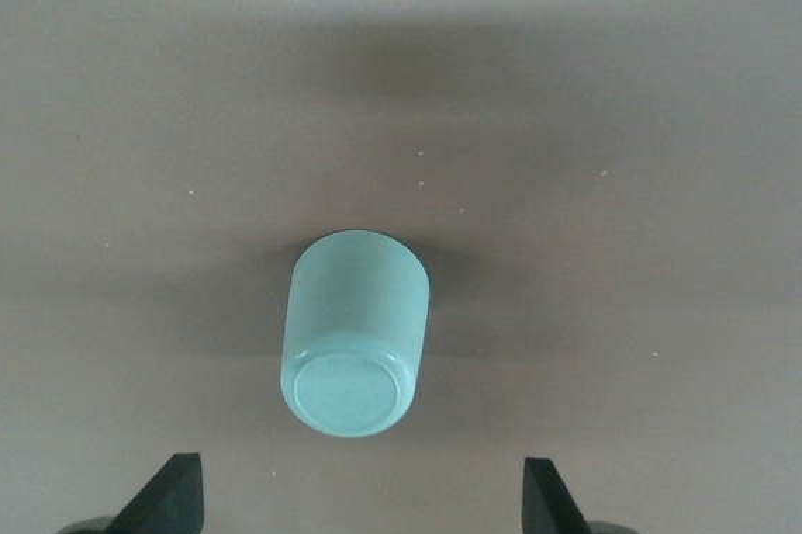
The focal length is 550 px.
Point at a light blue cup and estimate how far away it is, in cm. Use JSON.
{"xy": [359, 297], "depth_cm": 23.8}
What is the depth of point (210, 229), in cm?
28.3
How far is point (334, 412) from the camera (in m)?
0.232
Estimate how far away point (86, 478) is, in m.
0.372
